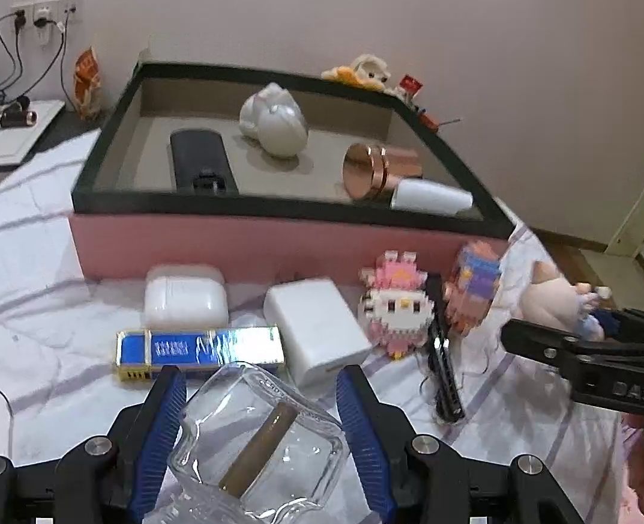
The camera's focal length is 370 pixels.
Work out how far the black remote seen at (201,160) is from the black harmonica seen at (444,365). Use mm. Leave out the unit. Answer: 219
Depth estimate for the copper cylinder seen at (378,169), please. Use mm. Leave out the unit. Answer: 277
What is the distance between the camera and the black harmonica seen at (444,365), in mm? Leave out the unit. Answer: 194
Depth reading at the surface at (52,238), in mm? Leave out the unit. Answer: 188
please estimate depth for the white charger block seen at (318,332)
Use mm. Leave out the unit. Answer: 180
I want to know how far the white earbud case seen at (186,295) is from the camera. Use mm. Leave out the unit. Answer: 173
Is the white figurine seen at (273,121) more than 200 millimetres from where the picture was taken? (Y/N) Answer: Y
